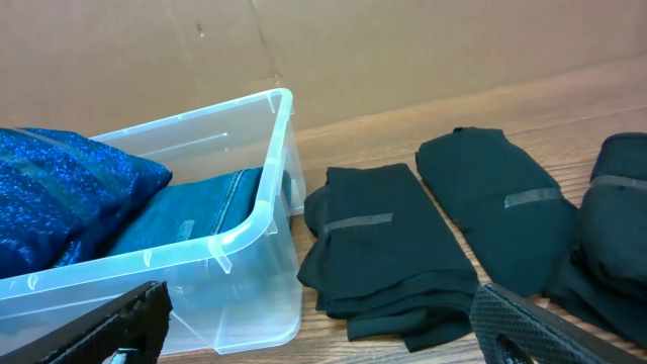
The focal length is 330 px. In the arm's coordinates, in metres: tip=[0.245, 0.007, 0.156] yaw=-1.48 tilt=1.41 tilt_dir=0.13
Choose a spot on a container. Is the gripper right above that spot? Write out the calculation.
Container: pixel (227, 271)
Going straight down, the gripper lands: below the image
Error right in the image ≈ -0.075 m
Error up in the image ≈ 0.078 m
Image right, in the arm's axes = (cos(yaw), sin(yaw)) = (cos(-1.48), sin(-1.48)) = (0.091, -0.996)
Image up, in the arm's axes = (-sin(yaw), cos(yaw)) = (0.996, 0.091)
Move = error right × image right + error up × image up = -0.075 × (0.091, -0.996) + 0.078 × (0.996, 0.091) = (0.071, 0.082) m
New position = tip + move = (0.245, 0.007) + (0.071, 0.082) = (0.316, 0.089) m
Distance to move = √(0.071² + 0.082²) = 0.108 m
Lined up (within 0.02 m)? 0.108 ≥ 0.02, so no
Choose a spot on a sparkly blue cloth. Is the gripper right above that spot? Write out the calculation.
Sparkly blue cloth: pixel (75, 183)
Going straight down, the gripper lands: below the image
Error right in the image ≈ -0.252 m
Error up in the image ≈ 0.198 m
Image right, in the arm's axes = (cos(yaw), sin(yaw)) = (cos(-1.48), sin(-1.48)) = (0.091, -0.996)
Image up, in the arm's axes = (-sin(yaw), cos(yaw)) = (0.996, 0.091)
Move = error right × image right + error up × image up = -0.252 × (0.091, -0.996) + 0.198 × (0.996, 0.091) = (0.174, 0.269) m
New position = tip + move = (0.245, 0.007) + (0.174, 0.269) = (0.419, 0.276) m
Distance to move = √(0.174² + 0.269²) = 0.320 m
Lined up (within 0.02 m)? 0.320 ≥ 0.02, so no
